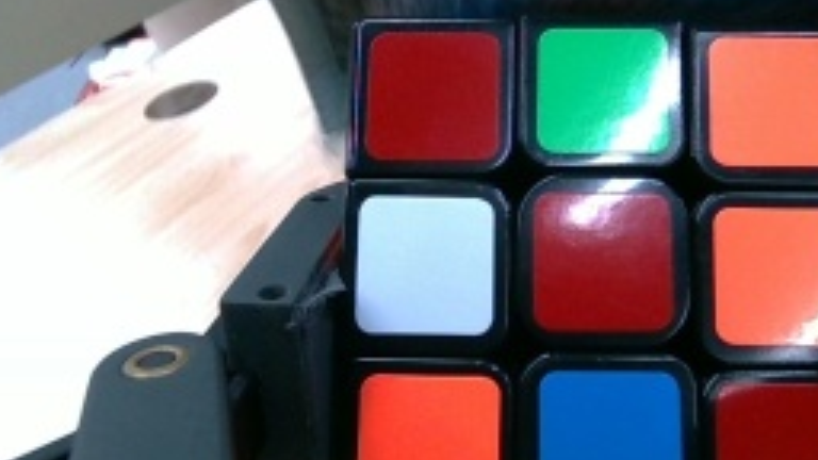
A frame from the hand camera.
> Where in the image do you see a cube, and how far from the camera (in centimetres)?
(605, 279), 8.1 cm
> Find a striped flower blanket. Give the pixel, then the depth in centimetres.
can't see any striped flower blanket
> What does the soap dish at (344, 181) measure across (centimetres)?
not found
